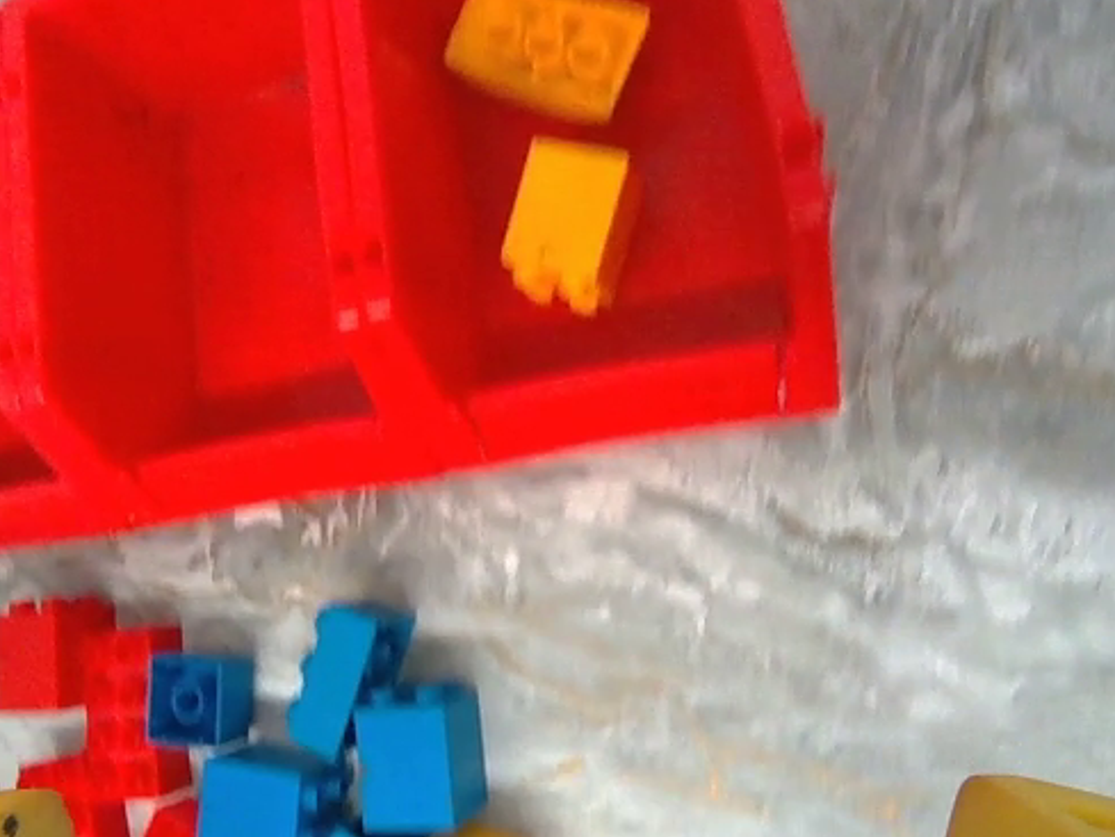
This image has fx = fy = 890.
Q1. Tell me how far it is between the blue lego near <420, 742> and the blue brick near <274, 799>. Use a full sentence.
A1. The blue lego near <420, 742> and the blue brick near <274, 799> are 57mm apart.

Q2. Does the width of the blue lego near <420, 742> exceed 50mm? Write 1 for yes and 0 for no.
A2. 0

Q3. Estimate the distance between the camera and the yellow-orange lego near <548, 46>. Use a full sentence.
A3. From the lens, the yellow-orange lego near <548, 46> is about 293mm away.

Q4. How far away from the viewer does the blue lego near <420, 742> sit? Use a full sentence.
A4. The camera sees the blue lego near <420, 742> at a depth of 279mm.

